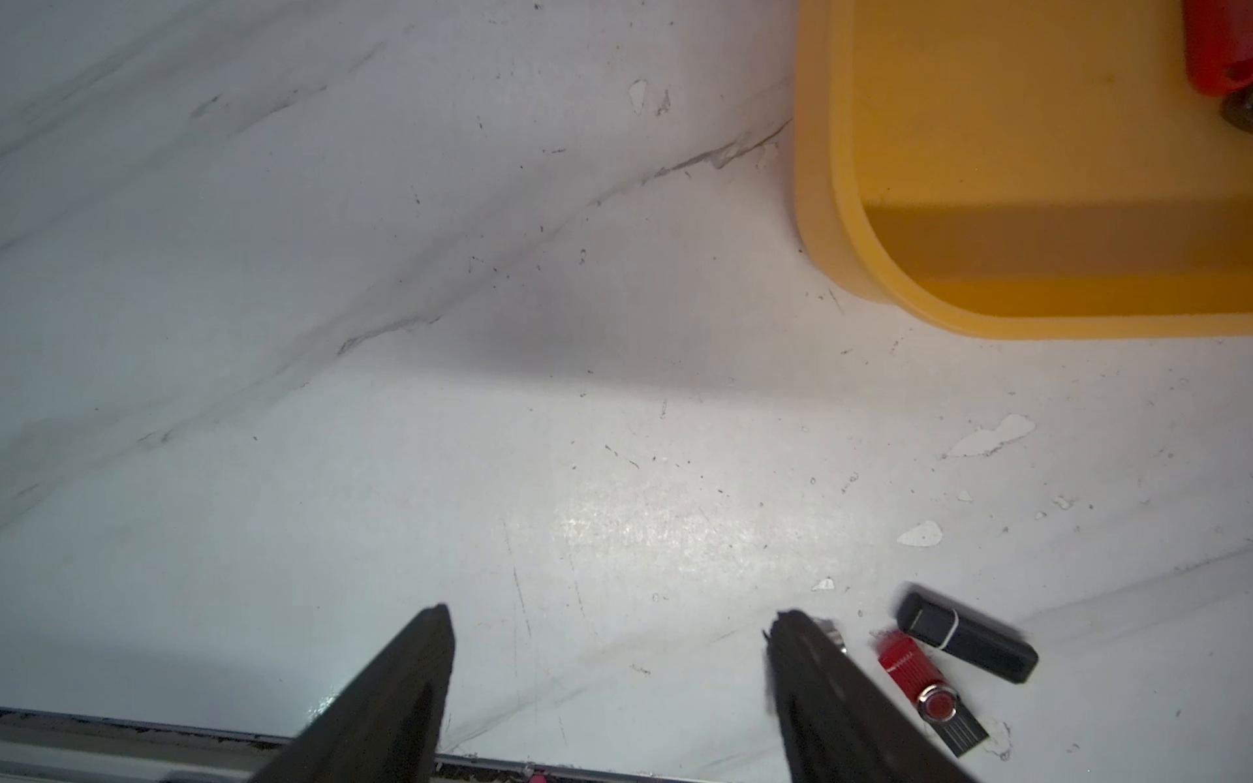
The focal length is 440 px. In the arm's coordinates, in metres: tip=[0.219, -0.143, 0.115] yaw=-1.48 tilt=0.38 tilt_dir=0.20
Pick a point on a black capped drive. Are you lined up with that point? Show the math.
Black capped drive: at (967, 637)
Where the gripper would land: (628, 484)
Gap right in the picture ≈ 0.143 m
Gap up in the picture ≈ -0.058 m
Picture right, in the arm's axes = (cos(yaw), sin(yaw)) = (cos(-1.48), sin(-1.48)) = (0.091, -0.996)
Picture up, in the arm's axes = (-sin(yaw), cos(yaw)) = (0.996, 0.091)
Move = gap right × picture right + gap up × picture up = 0.143 × (0.091, -0.996) + (-0.058) × (0.996, 0.091) = (-0.045, -0.148) m
Goal = tip + move = (0.219, -0.143) + (-0.045, -0.148) = (0.174, -0.291) m
Distance to move = √((-0.045)² + (-0.148)²) = 0.155 m
Lined up (within 0.02 m)? 0.155 ≥ 0.02, so no
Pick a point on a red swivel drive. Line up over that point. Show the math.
Red swivel drive: at (928, 692)
Where the gripper would land: (628, 484)
Gap right in the picture ≈ 0.128 m
Gap up in the picture ≈ -0.081 m
Picture right, in the arm's axes = (cos(yaw), sin(yaw)) = (cos(-1.48), sin(-1.48)) = (0.091, -0.996)
Picture up, in the arm's axes = (-sin(yaw), cos(yaw)) = (0.996, 0.091)
Move = gap right × picture right + gap up × picture up = 0.128 × (0.091, -0.996) + (-0.081) × (0.996, 0.091) = (-0.069, -0.135) m
Goal = tip + move = (0.219, -0.143) + (-0.069, -0.135) = (0.150, -0.278) m
Distance to move = √((-0.069)² + (-0.135)²) = 0.152 m
Lined up already (within 0.02 m)? 0.152 ≥ 0.02, so no
